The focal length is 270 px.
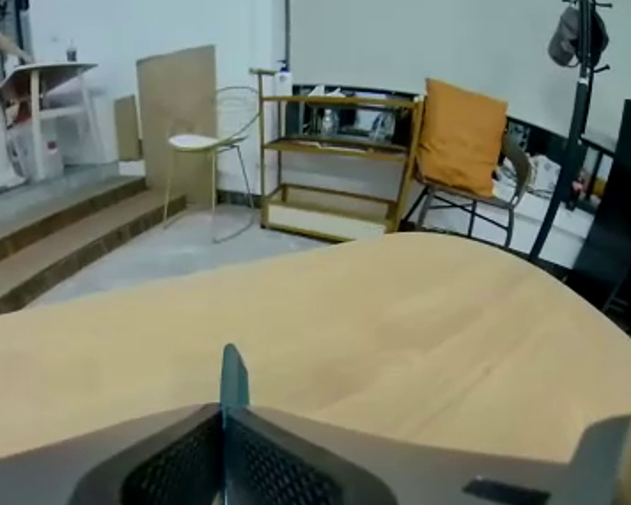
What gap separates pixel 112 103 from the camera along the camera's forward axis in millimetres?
1484

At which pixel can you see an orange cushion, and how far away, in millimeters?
(459, 144), 1151 millimeters

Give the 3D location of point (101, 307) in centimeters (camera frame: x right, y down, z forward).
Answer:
(-17.8, 4.6, 17.6)

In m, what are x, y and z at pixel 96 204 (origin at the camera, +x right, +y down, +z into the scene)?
(-1.230, -0.314, 1.200)

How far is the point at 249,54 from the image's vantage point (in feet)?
4.245

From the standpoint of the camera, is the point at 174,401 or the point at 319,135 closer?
the point at 174,401

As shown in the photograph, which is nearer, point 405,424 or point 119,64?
point 405,424

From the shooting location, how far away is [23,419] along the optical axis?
0.078 metres

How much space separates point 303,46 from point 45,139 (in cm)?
178.2

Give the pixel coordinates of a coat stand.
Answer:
(587,9)

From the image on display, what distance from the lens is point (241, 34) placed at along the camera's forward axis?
1.246 meters

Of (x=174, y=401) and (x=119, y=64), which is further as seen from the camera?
(x=119, y=64)

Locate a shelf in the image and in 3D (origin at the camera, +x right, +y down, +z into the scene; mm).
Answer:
(341, 162), at (154, -497, 1516)

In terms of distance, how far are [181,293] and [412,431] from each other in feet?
0.668

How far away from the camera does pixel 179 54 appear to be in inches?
51.45

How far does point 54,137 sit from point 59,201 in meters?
0.653

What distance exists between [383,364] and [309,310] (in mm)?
72

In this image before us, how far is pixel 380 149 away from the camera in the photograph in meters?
1.413

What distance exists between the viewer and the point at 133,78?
141.1 centimetres

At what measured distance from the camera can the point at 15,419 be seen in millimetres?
75
